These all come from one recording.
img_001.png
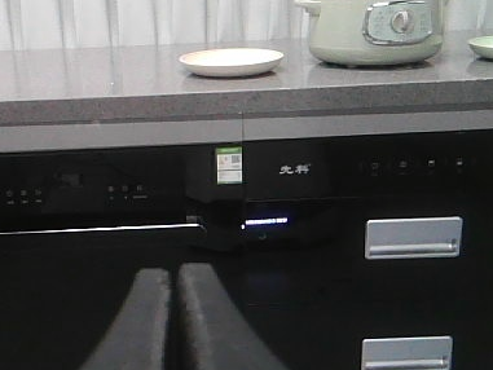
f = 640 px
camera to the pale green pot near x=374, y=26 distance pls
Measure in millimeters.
Maybe 1131mm.
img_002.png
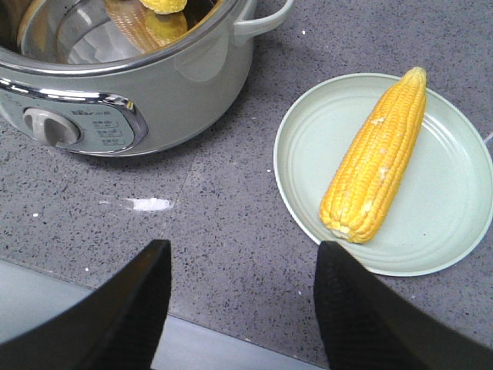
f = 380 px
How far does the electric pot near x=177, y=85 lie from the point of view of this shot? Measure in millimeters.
284mm, roughly.
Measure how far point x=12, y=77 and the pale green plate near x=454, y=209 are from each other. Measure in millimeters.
About 367mm apart.
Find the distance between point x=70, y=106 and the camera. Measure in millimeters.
Somewhere near 263mm.
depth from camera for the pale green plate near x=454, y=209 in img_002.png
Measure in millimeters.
346mm.
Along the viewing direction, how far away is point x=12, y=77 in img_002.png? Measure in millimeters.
I'd estimate 255mm.
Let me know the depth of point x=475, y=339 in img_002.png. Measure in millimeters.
Roughly 316mm from the viewpoint.
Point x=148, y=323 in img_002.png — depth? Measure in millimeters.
About 94mm.
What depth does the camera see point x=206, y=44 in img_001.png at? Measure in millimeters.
1597mm, roughly.
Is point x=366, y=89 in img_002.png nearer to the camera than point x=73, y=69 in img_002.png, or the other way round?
Point x=73, y=69 in img_002.png is closer.
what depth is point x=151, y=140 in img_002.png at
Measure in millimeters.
318mm, roughly.
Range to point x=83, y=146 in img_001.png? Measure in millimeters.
1012mm.
